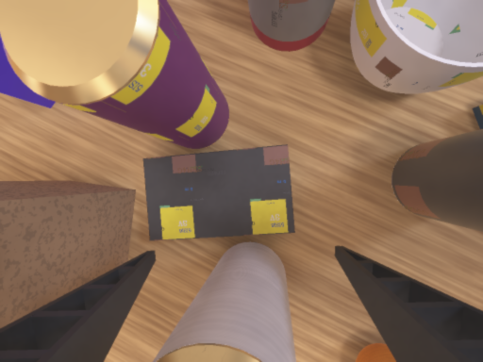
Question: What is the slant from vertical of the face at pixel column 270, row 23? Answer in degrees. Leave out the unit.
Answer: 0

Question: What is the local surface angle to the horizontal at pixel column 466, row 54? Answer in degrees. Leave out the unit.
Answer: 71

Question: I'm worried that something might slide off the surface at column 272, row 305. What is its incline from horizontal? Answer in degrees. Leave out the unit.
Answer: 90

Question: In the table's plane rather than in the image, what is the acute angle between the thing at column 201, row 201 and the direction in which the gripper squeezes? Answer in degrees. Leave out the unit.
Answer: 3

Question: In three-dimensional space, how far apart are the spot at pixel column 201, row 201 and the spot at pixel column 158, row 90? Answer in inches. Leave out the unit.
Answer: 4

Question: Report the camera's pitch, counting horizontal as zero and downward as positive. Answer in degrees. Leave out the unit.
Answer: 83

